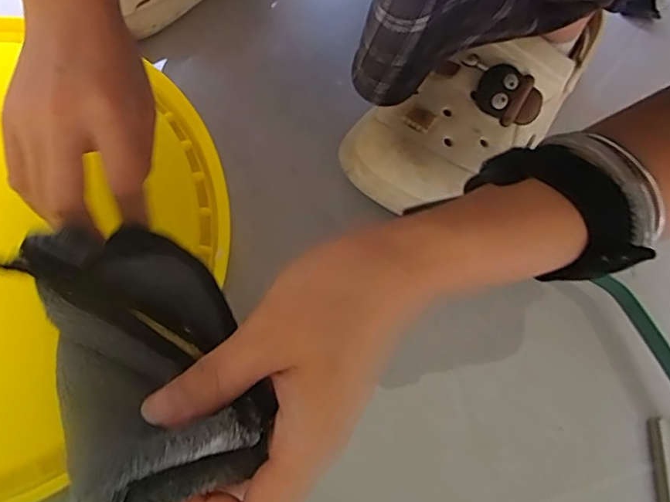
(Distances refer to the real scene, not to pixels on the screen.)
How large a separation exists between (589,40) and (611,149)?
0.216 meters

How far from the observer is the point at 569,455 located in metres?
0.370

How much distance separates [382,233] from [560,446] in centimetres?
23.0

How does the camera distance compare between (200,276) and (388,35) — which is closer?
(200,276)

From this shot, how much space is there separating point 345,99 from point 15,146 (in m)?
0.253

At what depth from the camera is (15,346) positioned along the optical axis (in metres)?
0.322

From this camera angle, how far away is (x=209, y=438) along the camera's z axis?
18.0 cm

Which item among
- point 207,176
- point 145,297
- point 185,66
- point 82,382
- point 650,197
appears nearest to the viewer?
point 82,382

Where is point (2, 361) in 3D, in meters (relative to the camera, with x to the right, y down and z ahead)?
(-0.208, 0.069, 0.317)

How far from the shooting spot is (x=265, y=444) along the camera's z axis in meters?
0.195

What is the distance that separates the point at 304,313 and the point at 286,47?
0.305 m

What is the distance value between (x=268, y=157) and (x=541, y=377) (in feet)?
0.756

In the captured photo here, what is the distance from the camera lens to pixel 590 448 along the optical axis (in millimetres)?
376

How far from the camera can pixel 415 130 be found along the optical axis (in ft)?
1.158

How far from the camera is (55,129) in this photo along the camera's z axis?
220mm

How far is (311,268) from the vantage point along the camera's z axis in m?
0.201

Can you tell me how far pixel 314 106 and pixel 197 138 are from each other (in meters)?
0.100

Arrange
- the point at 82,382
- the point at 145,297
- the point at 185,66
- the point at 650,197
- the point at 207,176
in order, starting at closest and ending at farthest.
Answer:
the point at 82,382, the point at 145,297, the point at 650,197, the point at 207,176, the point at 185,66

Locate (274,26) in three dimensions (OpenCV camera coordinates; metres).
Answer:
(-0.051, -0.188, 0.434)

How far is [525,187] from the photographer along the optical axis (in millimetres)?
235

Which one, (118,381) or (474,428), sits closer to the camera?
(118,381)

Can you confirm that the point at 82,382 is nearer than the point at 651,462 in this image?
Yes

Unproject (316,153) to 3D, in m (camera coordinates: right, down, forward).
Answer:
(-0.016, -0.074, 0.403)
